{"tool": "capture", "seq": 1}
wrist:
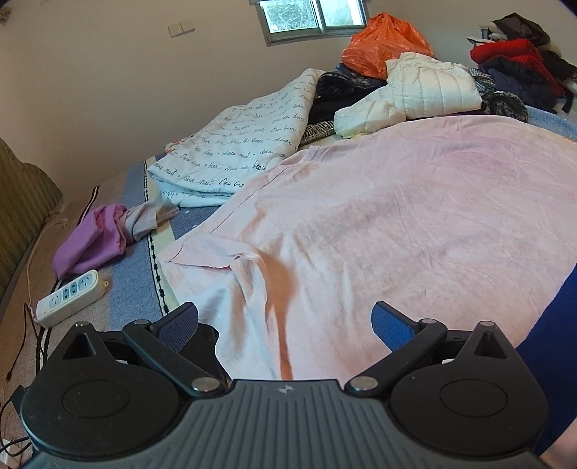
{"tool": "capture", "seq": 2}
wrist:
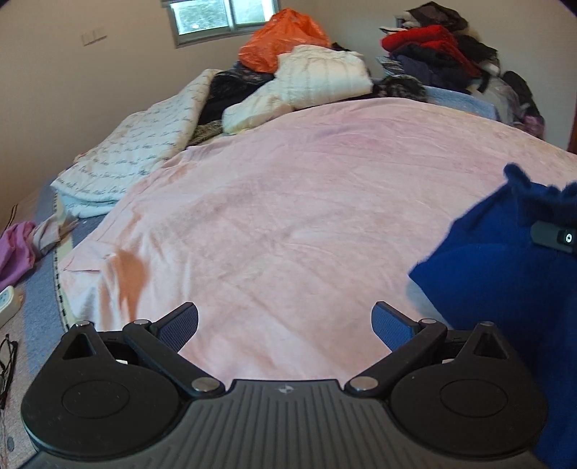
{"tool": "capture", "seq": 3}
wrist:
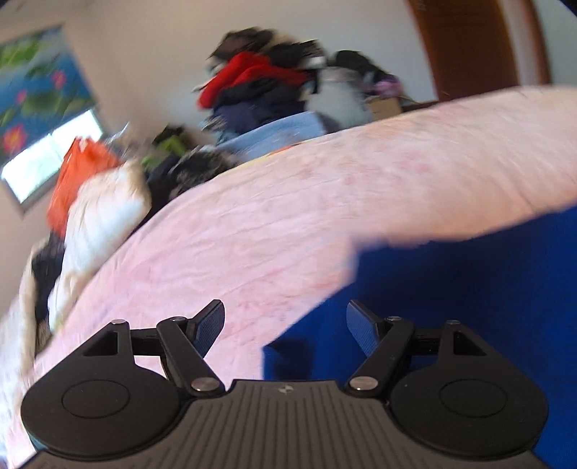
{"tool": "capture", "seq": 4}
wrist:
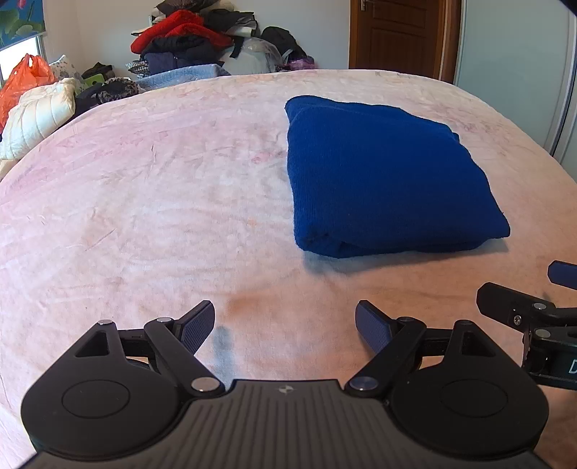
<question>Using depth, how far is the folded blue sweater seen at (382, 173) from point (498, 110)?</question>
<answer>They're about 42.4 inches apart.</answer>
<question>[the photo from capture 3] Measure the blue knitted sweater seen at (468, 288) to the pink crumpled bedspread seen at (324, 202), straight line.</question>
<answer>About 8.4 inches, straight-line.</answer>
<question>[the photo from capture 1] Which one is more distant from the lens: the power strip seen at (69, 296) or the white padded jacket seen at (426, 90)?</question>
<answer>Looks like the white padded jacket.</answer>
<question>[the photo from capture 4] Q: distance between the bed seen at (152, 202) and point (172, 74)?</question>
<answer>Estimated: 34.0 inches.</answer>
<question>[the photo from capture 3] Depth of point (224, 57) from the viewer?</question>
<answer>About 56.4 inches.</answer>
